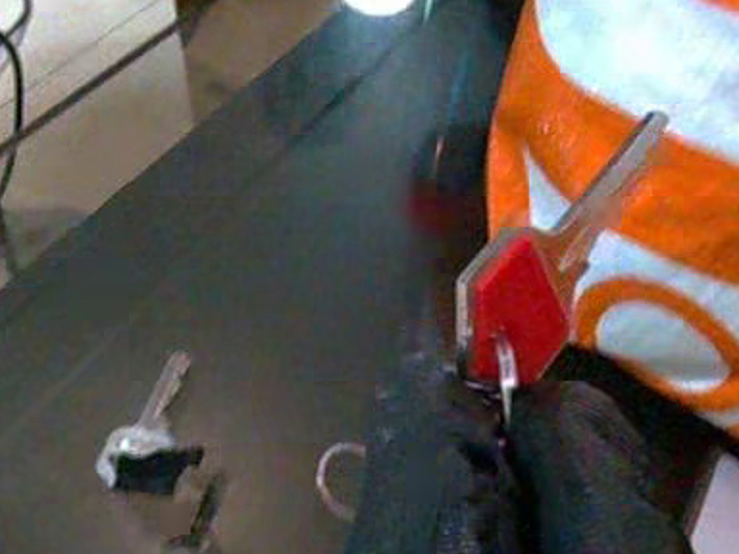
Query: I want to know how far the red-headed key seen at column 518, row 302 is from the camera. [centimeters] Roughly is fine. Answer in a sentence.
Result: The red-headed key seen at column 518, row 302 has a depth from the camera of 9 cm.
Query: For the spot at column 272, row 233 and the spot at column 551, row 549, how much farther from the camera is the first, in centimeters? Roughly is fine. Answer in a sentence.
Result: The front-to-back separation from the spot at column 551, row 549 back to the spot at column 272, row 233 is 22 cm.
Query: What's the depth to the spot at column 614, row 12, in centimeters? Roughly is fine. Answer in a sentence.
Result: The spot at column 614, row 12 appears at a camera distance of 19 cm.
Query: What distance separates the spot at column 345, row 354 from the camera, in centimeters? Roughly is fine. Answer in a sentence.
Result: The distance between the lens and the spot at column 345, row 354 is 26 cm.
